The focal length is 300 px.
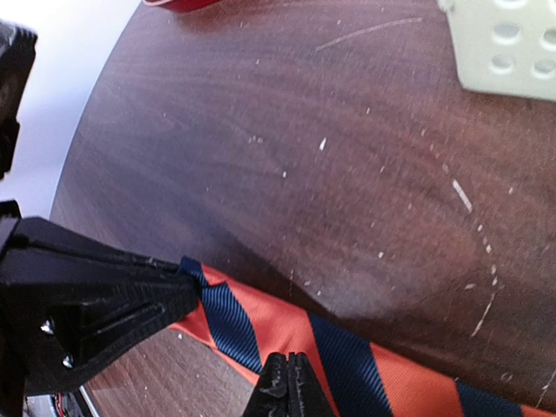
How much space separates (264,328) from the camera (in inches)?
4.20

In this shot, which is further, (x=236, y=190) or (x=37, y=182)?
(x=37, y=182)

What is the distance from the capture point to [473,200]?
87mm

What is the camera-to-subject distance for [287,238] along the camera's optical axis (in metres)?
0.124

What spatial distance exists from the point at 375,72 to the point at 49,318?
0.165 metres

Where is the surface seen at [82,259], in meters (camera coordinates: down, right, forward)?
(0.021, -0.078, 0.096)

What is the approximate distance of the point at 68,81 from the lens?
0.995 ft

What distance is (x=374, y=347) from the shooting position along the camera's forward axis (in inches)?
3.66

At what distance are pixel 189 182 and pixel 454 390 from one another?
0.530 ft

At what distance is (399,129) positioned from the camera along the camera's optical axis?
0.349 feet

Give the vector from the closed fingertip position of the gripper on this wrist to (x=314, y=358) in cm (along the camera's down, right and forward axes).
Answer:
(0.1, 1.0, 0.6)

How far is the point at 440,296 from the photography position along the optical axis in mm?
88

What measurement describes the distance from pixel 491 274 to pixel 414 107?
69 mm

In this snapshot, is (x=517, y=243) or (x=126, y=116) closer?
(x=517, y=243)

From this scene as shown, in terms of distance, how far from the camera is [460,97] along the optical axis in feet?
0.310

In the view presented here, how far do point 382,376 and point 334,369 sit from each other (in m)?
0.018

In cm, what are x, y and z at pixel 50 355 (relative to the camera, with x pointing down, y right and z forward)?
(5.8, -8.9, 7.9)

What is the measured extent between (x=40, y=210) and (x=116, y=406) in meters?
0.300

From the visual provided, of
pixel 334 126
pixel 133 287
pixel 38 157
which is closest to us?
pixel 133 287

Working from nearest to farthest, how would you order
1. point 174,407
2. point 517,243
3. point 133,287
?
point 517,243, point 133,287, point 174,407

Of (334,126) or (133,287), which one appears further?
(334,126)

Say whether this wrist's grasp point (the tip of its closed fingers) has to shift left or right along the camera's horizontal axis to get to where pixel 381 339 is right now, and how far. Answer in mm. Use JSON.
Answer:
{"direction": "right", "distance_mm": 34}

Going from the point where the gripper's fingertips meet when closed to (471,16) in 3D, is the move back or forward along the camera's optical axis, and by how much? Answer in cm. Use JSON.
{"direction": "back", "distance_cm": 3.8}

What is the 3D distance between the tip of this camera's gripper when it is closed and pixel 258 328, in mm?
20

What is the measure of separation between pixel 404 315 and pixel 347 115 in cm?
8.2

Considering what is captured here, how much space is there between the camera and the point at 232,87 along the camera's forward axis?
6.36 inches

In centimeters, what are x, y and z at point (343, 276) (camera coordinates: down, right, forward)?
(2.6, 2.3, 10.8)
